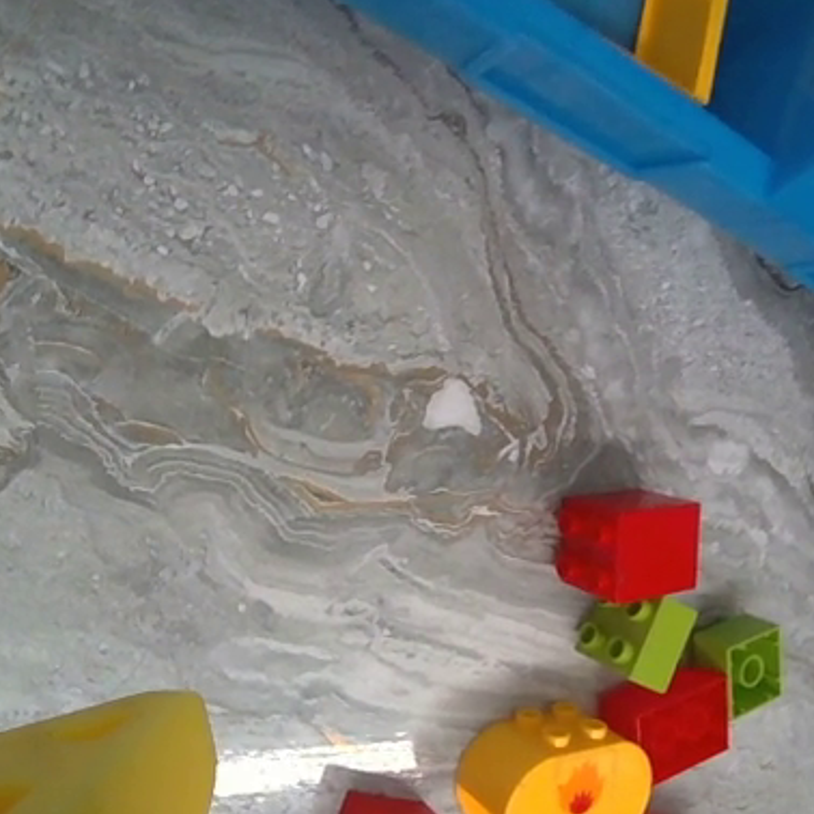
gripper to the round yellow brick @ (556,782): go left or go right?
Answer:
Right.
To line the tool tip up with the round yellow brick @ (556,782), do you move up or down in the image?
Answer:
Down.
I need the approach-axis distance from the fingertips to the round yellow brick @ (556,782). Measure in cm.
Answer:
13.0 cm.
